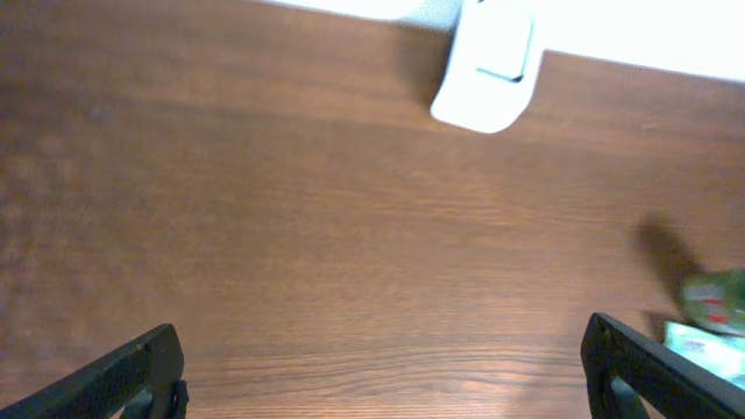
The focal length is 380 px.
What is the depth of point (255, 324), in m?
0.34
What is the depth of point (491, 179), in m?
0.43
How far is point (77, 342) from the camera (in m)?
0.30
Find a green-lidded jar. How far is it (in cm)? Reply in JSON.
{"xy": [712, 292], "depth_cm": 40.4}
